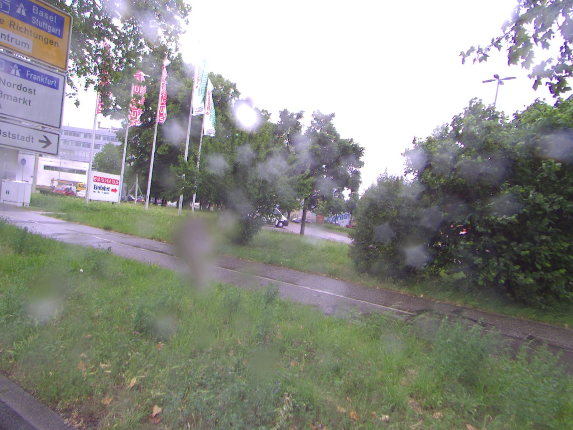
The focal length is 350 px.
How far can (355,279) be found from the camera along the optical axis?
942 centimetres

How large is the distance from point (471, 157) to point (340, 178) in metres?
10.6

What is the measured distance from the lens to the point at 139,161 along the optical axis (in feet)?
163

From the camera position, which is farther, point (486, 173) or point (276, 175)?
point (276, 175)

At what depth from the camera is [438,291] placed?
8.94 m

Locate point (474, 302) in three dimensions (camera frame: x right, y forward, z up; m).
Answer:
(4.18, 8.10, -1.89)

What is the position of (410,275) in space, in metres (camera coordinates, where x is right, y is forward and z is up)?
(3.66, 10.67, -1.74)

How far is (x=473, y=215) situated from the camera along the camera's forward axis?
27.9 feet

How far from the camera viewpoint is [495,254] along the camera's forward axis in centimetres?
938

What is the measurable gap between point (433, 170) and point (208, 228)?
11.3m

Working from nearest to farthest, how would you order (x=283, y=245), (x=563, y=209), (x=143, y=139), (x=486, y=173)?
(x=563, y=209) < (x=486, y=173) < (x=283, y=245) < (x=143, y=139)

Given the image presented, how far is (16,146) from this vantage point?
265 inches

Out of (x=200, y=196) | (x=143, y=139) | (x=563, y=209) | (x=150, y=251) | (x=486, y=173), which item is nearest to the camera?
(x=563, y=209)

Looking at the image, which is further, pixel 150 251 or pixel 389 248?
pixel 150 251

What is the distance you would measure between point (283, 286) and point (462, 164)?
16.0ft

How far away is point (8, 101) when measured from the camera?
259 inches

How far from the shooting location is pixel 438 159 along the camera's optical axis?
888 centimetres

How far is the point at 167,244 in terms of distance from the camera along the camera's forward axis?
12186 mm

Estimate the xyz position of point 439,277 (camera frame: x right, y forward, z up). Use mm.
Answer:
(4186, 9929, -1669)

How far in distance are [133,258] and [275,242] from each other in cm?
810

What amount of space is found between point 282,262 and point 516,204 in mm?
5971

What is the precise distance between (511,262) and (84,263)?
29.3 ft

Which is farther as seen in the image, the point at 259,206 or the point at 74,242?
the point at 259,206
